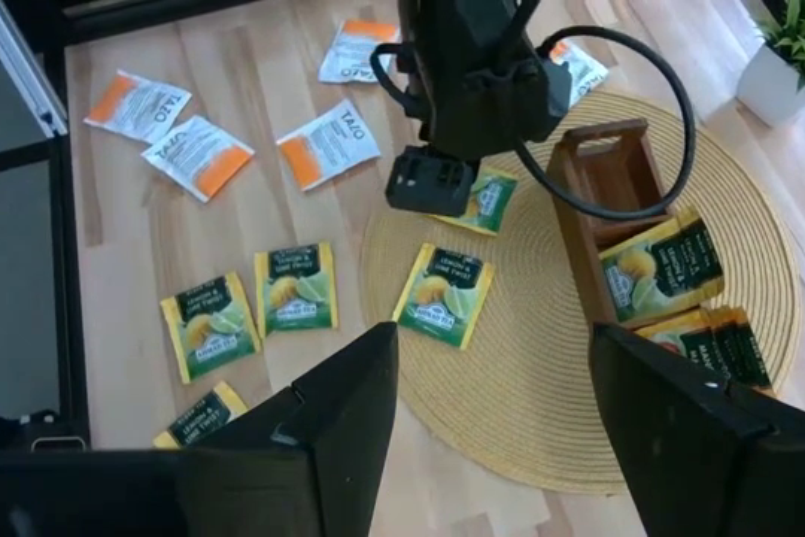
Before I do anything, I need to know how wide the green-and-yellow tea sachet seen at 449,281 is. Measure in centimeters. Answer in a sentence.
To grasp the green-and-yellow tea sachet seen at 449,281, the gripper must open about 6.4 cm.

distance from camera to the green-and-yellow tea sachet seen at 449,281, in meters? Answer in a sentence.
The range from the camera to the green-and-yellow tea sachet seen at 449,281 is 0.407 m.

